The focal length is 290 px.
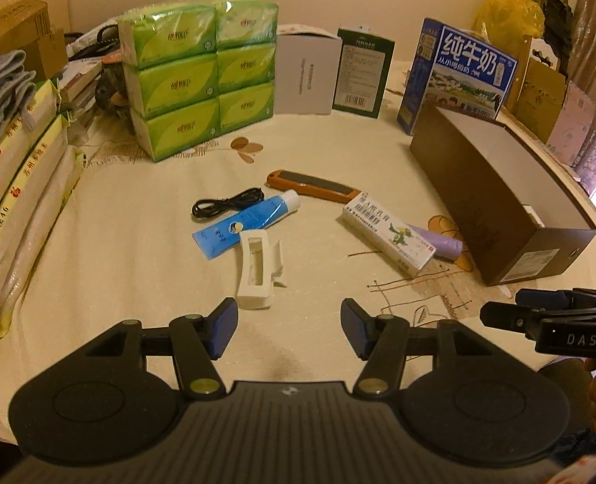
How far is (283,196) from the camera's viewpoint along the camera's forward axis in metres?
0.36

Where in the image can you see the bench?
(143, 297)

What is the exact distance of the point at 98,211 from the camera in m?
0.34

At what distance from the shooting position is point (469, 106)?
518 millimetres

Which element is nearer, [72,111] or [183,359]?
[183,359]

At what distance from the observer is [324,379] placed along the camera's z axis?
0.24m

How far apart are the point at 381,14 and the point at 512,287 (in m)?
1.27

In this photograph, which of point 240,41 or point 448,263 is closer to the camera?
point 448,263

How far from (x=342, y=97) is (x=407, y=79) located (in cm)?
53.4

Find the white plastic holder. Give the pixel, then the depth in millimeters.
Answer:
(259,265), 292 millimeters

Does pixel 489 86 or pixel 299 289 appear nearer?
pixel 299 289

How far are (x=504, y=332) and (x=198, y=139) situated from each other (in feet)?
1.84

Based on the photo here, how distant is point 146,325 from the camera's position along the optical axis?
0.825ft

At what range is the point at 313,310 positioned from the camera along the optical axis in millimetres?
290

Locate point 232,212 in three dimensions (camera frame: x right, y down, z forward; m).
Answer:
(-0.085, -0.038, 0.367)

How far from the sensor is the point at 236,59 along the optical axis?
405 millimetres

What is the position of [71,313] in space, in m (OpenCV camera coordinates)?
(-0.251, 0.082, 0.238)

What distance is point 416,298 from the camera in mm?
311

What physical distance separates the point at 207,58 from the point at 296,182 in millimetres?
247
